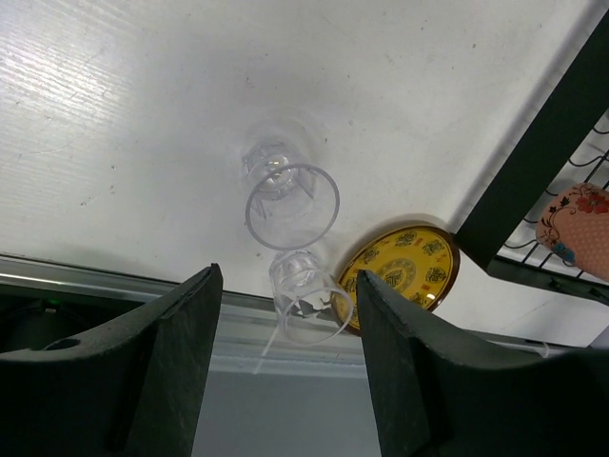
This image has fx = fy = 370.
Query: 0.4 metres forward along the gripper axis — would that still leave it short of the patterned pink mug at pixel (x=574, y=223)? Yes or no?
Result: no
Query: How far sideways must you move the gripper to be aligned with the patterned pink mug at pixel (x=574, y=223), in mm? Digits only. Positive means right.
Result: 277
